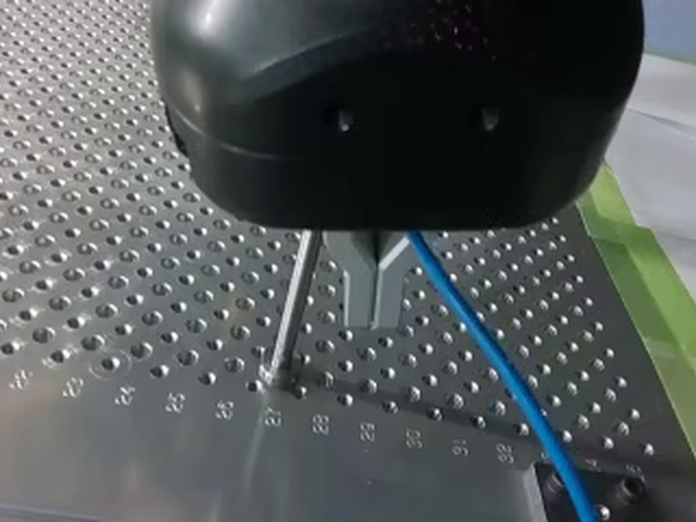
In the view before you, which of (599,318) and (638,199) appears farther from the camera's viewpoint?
(638,199)

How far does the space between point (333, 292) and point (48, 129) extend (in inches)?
8.02

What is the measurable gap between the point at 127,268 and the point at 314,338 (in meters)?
0.097

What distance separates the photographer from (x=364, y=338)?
1.036 feet

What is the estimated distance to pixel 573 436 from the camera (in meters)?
0.298

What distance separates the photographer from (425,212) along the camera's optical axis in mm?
90

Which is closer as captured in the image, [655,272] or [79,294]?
[79,294]

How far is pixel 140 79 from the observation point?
1.536 ft

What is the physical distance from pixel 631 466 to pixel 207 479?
18.4 cm

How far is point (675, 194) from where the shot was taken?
52.8 cm

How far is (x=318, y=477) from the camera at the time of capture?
25.1 cm

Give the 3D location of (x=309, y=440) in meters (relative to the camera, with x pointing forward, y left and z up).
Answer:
(0.263, 0.015, -0.072)

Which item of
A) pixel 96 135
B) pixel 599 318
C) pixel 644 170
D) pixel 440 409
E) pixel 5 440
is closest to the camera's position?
pixel 5 440

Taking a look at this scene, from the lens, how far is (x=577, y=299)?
1.252 ft

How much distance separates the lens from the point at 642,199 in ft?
1.657

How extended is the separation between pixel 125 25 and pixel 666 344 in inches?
18.04

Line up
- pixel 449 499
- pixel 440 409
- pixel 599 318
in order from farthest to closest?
pixel 599 318 > pixel 440 409 > pixel 449 499

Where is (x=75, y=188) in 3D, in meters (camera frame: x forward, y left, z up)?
(0.355, 0.148, 0.039)

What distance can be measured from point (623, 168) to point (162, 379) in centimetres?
42.0

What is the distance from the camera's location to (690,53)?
88.6 cm

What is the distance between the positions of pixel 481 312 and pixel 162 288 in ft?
0.542

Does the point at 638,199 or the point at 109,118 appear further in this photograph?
the point at 638,199

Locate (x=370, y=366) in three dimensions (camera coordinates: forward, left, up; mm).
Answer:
(302, -10, -48)
